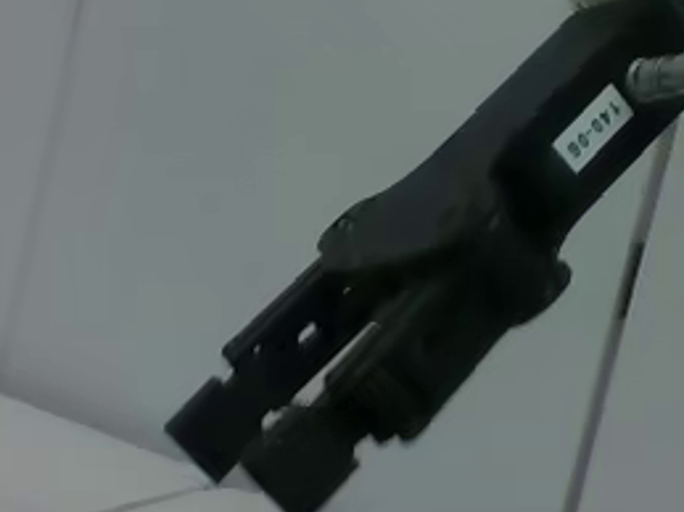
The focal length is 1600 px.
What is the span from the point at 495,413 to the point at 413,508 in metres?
0.075

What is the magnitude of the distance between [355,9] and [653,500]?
0.322 meters

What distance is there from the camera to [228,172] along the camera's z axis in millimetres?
966

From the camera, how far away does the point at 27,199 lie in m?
1.019

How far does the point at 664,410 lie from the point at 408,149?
0.666ft

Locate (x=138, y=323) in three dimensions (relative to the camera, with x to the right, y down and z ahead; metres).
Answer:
(-0.126, 0.042, 0.992)

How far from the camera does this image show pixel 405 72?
3.022 feet

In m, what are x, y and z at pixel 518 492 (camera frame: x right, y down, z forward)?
(0.098, 0.132, 0.905)

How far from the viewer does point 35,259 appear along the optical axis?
101.8 centimetres

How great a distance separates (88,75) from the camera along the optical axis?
999 mm

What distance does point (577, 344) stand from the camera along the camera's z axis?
88.9 centimetres

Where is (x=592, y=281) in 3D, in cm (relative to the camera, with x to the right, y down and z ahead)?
(13.7, 1.4, 88.5)

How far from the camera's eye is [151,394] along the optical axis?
99.0 centimetres

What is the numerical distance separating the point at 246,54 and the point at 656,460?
33.3 centimetres

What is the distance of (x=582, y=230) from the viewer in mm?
887

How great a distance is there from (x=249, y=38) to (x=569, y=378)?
275 mm

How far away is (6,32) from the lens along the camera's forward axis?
1.020m
